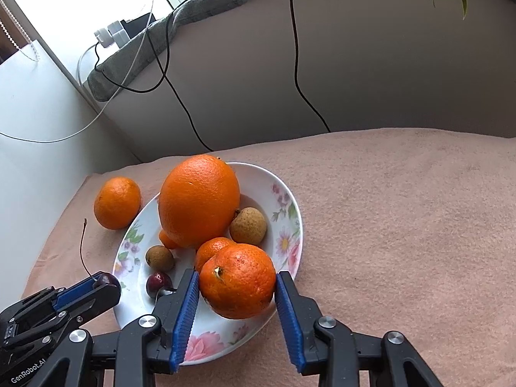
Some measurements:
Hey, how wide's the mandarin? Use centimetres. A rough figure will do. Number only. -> 4
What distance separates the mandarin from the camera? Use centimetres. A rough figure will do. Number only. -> 10
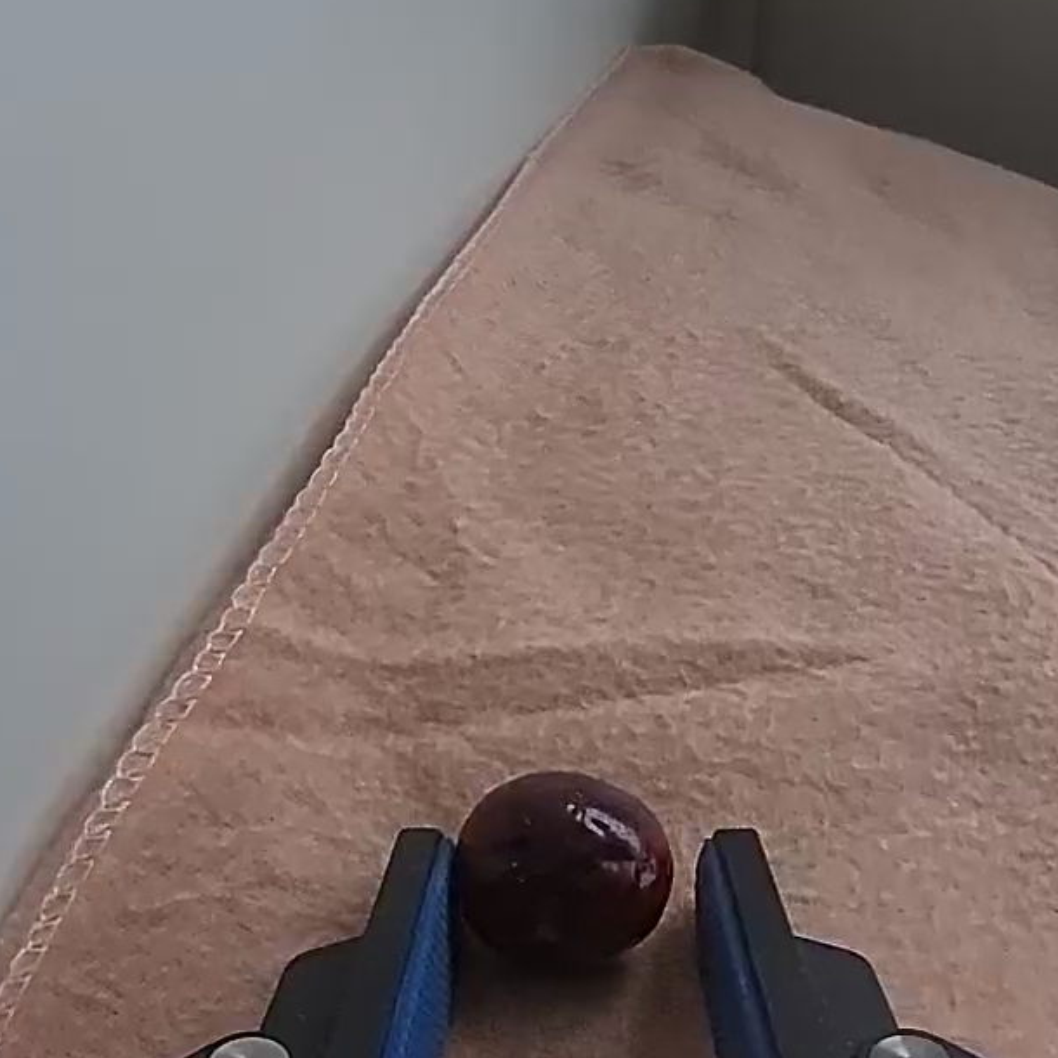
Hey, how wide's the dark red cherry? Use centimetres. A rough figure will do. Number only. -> 2
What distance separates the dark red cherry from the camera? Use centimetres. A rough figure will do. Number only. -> 11
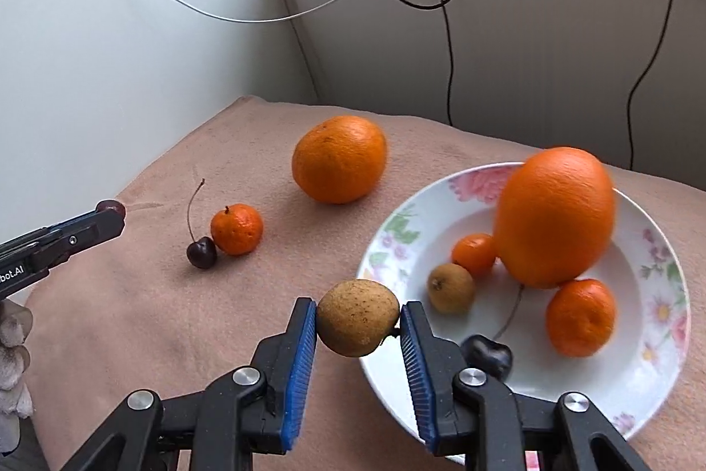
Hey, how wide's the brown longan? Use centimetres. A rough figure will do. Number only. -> 3
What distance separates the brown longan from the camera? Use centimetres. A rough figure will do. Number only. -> 11
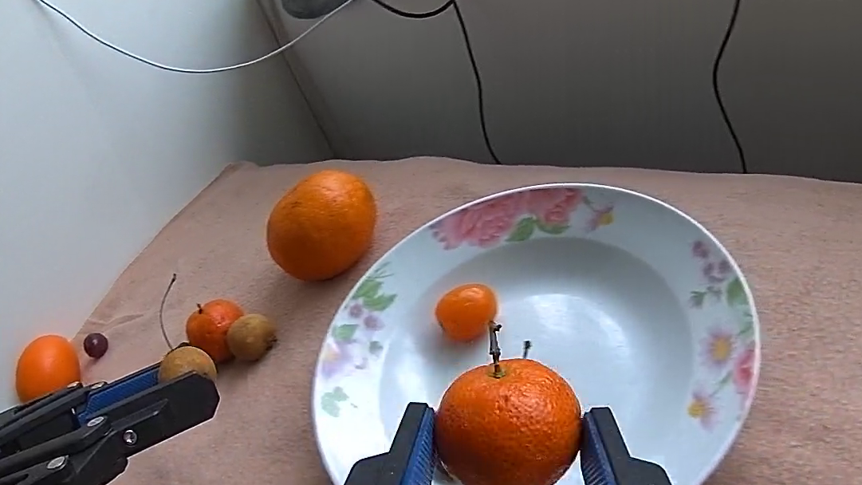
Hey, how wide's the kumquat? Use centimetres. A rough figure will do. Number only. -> 3
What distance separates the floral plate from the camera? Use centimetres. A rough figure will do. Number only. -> 17
